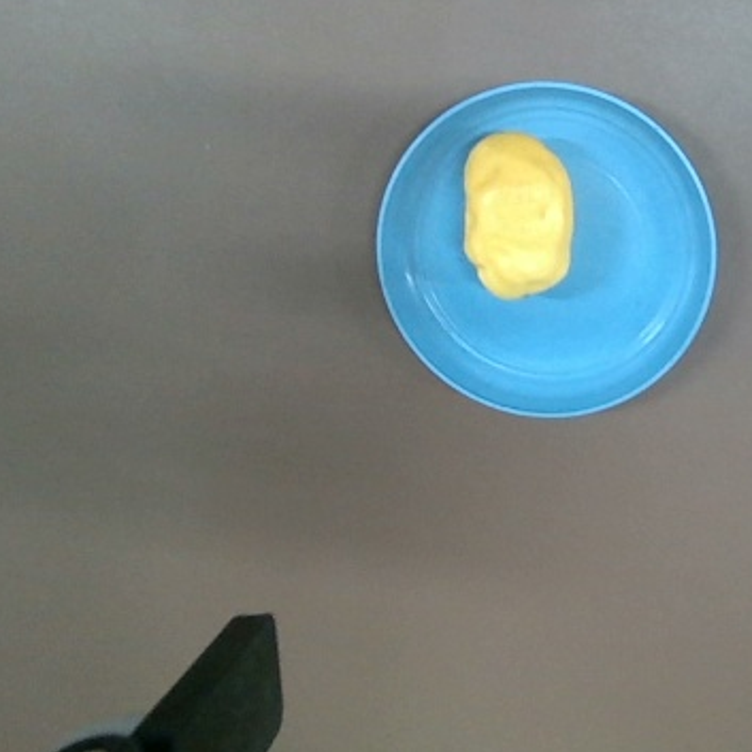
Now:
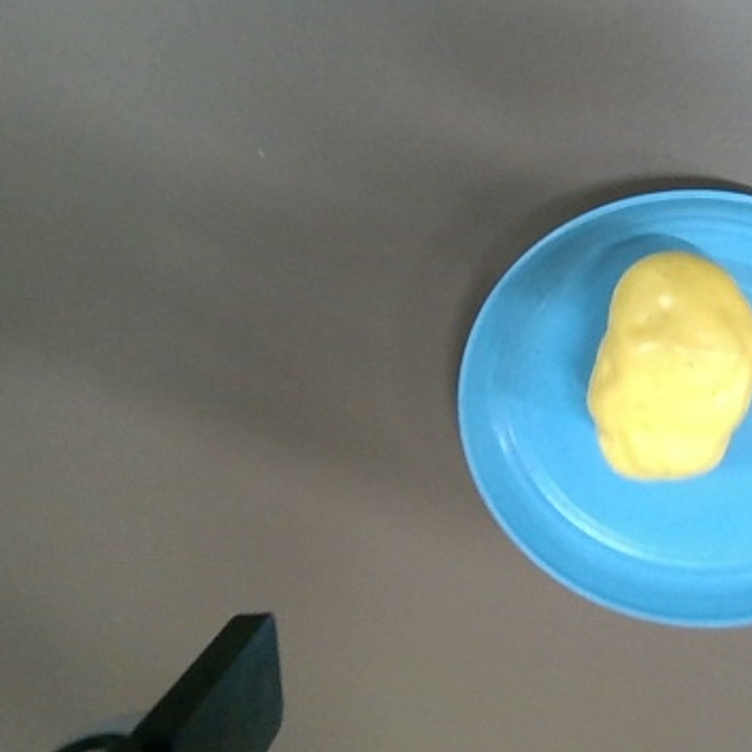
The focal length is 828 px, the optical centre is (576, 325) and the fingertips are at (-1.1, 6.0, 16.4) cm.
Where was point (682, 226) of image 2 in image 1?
[505, 120]
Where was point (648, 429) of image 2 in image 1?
[505, 251]
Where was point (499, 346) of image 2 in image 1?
[401, 237]
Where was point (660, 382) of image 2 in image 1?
[503, 215]
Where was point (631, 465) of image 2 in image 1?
[502, 283]
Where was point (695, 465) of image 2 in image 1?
[546, 273]
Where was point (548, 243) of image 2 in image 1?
[416, 151]
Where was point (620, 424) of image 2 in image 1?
[487, 254]
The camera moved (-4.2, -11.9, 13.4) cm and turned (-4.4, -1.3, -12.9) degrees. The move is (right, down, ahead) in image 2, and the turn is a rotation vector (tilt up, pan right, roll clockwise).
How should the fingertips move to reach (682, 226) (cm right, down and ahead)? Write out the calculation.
Match in image 1: (505, 120)
Lens distortion: small
With the camera's turn undone = (505, 120) rotated by (4.4, 1.3, 12.9) degrees = (578, 43)
Disparity in y = 43 − 226 = -183 px
Pixels from centre = 43 − 325 = -282 px
Depth = (focal length × move down − pixels from centre × move ahead) ÷ disparity = (828 × (-11.9) − (-282) × 13.4) ÷ (-183) = (-9853.2 − (-3778.8)) ÷ (-183) = -6074.4 ÷ (-183) = 33.2 cm
Right of the camera = (x − centre x) × depth ÷ focal length = (682 − 576) × 33.2 ÷ 828 = 4.3 cm
Down from the camera = (y − centre y) × depth ÷ focal length = (226 − 325) × 33.2 ÷ 828 = -4.0 cm
From the fingertips = (right, down, depth) − fingertips = (4.3, -4.0, 33.2) − (-1.1, 6.0, 16.4) = (5.4, -10.0, 16.8) cm
Between the fingers? no
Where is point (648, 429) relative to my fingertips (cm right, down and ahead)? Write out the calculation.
Match in image 1: (505, 251)
Lens distortion: small
With the camera's turn undone = (505, 251) rotated by (4.4, 1.3, 12.9) degrees = (549, 175)
Disparity in y = 175 − 429 = -254 px
Pixels from centre = 175 − 325 = -150 px
Depth = (focal length × move down − pixels from centre × move ahead) ÷ disparity = (828 × (-11.9) − (-150) × 13.4) ÷ (-254) = (-9853.2 − (-2010)) ÷ (-254) = -7843.2 ÷ (-254) = 30.9 cm
Right of the camera = (x − centre x) × depth ÷ focal length = (648 − 576) × 30.9 ÷ 828 = 2.7 cm
Down from the camera = (y − centre y) × depth ÷ focal length = (429 − 325) × 30.9 ÷ 828 = 3.9 cm
From the fingertips = (right, down, depth) − fingertips = (2.7, 3.9, 30.9) − (-1.1, 6.0, 16.4) = (3.8, -2.1, 14.5) cm
Between the fingers? no
